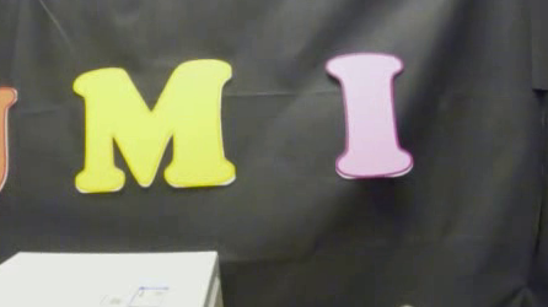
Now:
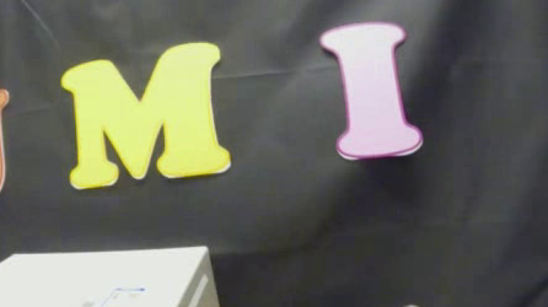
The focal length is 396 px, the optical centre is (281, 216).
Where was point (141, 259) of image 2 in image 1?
[158, 261]
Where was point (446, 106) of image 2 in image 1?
[434, 133]
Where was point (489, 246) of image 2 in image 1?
[465, 259]
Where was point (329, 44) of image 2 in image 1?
[334, 71]
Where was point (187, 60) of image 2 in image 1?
[199, 76]
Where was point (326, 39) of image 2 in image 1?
[331, 66]
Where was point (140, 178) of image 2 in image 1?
[146, 186]
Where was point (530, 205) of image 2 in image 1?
[503, 224]
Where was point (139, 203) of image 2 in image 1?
[142, 209]
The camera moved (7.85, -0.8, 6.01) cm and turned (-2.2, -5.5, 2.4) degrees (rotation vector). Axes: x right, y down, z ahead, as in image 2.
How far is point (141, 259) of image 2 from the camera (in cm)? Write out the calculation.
Match in image 1: (158, 261)
Lens distortion: too large to triangulate
Estimated depth ≈ 63.3 cm
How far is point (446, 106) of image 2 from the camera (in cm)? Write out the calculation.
Match in image 1: (434, 133)
Lens distortion: too large to triangulate
Estimated depth ≈ 72.6 cm
